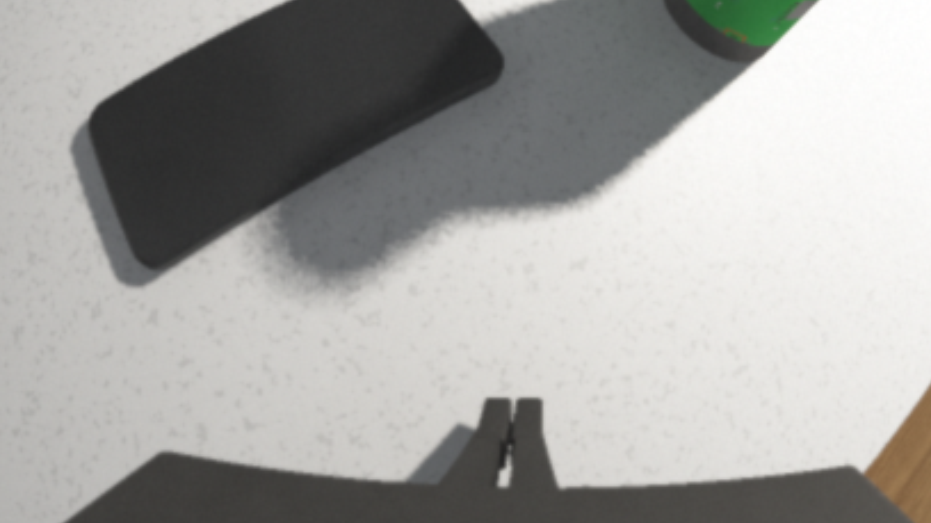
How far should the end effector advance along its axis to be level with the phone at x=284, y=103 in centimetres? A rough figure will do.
2 cm from the fingertips.
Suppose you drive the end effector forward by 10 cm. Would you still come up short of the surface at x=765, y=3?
no
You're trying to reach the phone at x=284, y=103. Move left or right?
Left, no doubt.
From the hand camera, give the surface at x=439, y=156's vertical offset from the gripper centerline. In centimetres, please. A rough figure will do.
Estimate: 8 cm up.
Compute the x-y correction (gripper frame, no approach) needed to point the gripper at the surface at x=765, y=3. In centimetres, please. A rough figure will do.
Translate 10 cm right and 14 cm up.
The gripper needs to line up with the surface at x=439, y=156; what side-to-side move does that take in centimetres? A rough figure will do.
3 cm left or so.
